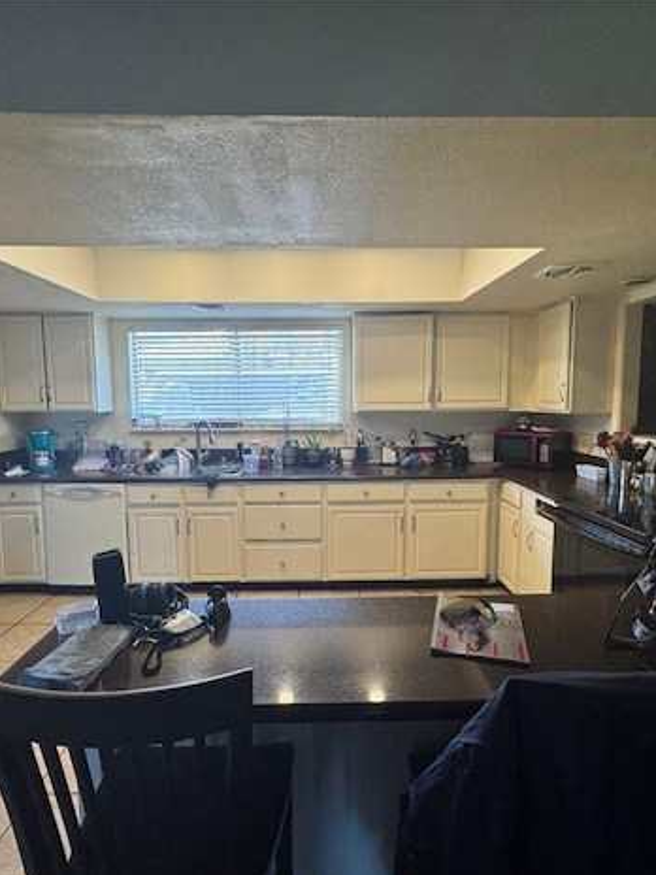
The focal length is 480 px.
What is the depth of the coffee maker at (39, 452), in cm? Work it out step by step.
Edge pixels: (40, 430), (41, 474)
Real span ≈ 35.6 cm
Span in the image = sqrt((41 - 40)^2 + (474 - 430)^2) = 44 px
Distance = focal length * real span / span in the image = 480 * 35.6 / 44 = 388.4 cm
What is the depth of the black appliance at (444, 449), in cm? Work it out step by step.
Edge pixels: (424, 431), (468, 465)
Real span ≈ 46.2 cm
Span in the image = sqrt((468 - 424)^2 + (465 - 431)^2) = 56 px
Distance = focal length * real span / span in the image = 480 * 46.2 / 56 = 396.0 cm
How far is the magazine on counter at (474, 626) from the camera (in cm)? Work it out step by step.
Edge pixels: (430, 635), (528, 648)
Real span ≈ 24.0 cm
Span in the image = sqrt((528 - 430)^2 + (648 - 635)^2) = 99 px
Distance = focal length * real span / span in the image = 480 * 24.0 / 99 = 116.4 cm
